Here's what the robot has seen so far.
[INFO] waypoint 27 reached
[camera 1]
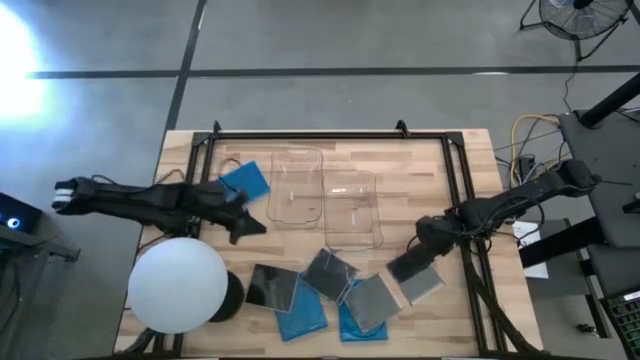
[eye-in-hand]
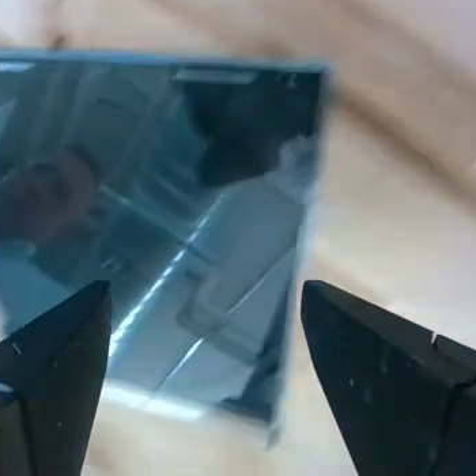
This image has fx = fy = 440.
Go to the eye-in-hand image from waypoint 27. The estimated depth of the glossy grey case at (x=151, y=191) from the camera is 137 millimetres.
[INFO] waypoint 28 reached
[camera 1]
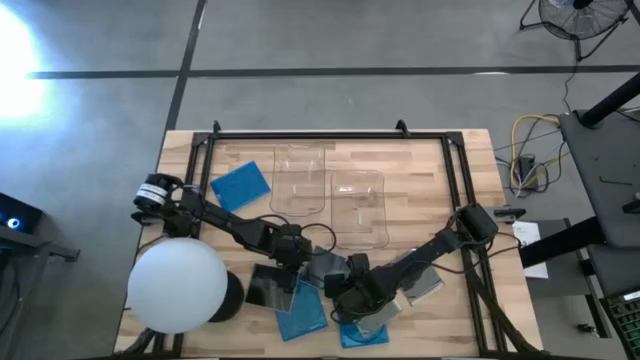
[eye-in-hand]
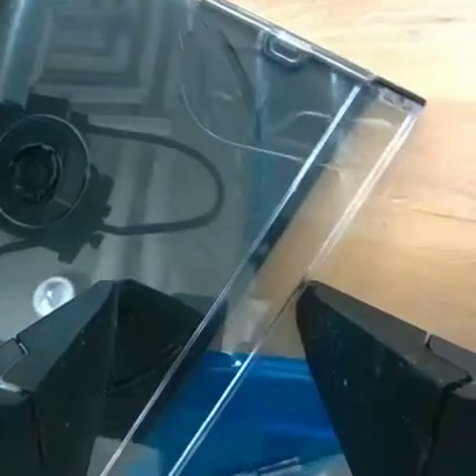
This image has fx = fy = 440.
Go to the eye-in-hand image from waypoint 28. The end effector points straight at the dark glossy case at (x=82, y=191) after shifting 36 millimetres to the left and 23 millimetres up.
